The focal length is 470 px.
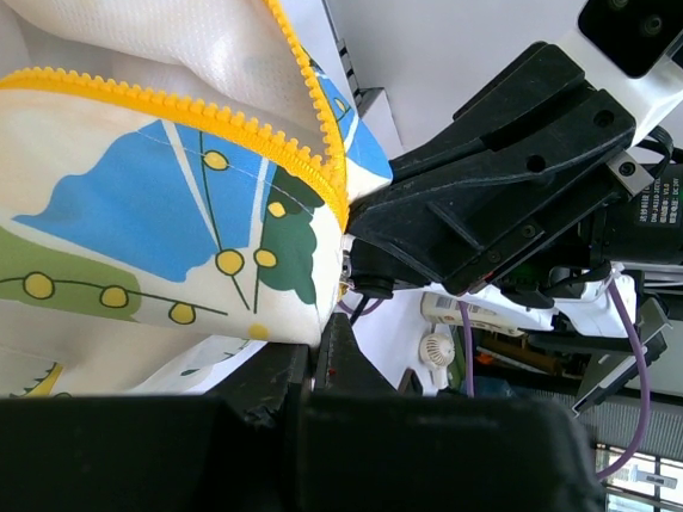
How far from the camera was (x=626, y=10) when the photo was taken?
7.78 inches

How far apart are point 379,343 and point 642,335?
361mm

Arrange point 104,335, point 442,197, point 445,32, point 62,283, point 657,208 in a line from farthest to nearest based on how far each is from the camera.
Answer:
1. point 445,32
2. point 657,208
3. point 442,197
4. point 104,335
5. point 62,283

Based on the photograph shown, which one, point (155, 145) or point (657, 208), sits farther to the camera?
point (657, 208)

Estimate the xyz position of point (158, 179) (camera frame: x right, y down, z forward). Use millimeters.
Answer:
(-41, -17, 104)

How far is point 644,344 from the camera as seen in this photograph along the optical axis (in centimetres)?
61.5

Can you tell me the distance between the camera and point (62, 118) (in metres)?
0.103

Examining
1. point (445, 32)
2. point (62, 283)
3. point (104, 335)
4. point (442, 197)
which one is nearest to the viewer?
point (62, 283)

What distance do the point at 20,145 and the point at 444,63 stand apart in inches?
24.14

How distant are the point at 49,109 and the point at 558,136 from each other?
6.71 inches

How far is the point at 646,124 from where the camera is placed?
0.202m

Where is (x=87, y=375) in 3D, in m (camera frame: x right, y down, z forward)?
(-0.075, 0.035, 0.136)

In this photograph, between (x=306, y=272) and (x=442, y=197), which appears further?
(x=442, y=197)

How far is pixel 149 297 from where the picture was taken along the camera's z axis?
0.333 ft

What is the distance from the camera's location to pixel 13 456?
0.101 feet

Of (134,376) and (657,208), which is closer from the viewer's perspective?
(134,376)

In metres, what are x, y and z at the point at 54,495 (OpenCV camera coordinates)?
(-0.018, 0.015, 0.029)

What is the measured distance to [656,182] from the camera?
0.820 feet

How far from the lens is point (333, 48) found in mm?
578

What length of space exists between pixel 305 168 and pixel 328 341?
0.043 metres

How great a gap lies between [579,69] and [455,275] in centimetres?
9.9

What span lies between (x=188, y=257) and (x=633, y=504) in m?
4.781

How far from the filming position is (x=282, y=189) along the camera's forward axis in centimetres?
11.1
